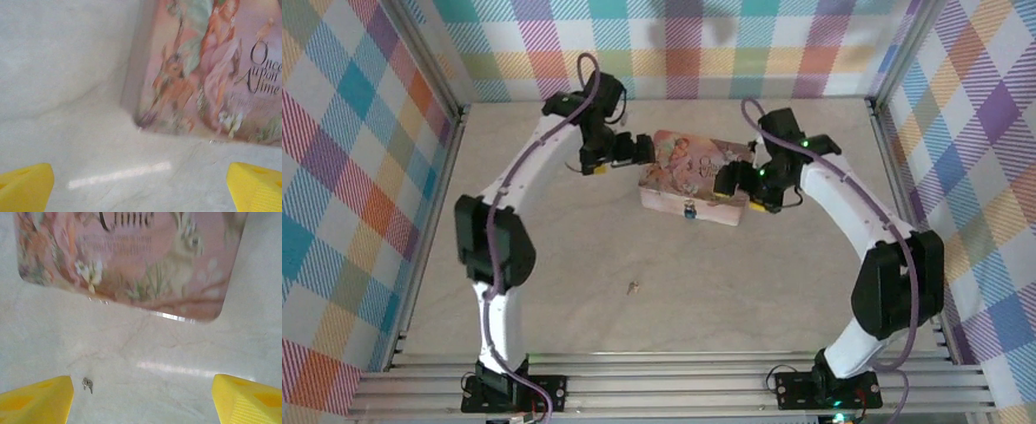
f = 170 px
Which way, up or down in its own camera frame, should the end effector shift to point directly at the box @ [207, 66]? up
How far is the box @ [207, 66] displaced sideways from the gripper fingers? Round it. 7cm to the right
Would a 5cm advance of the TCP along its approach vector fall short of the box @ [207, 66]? yes
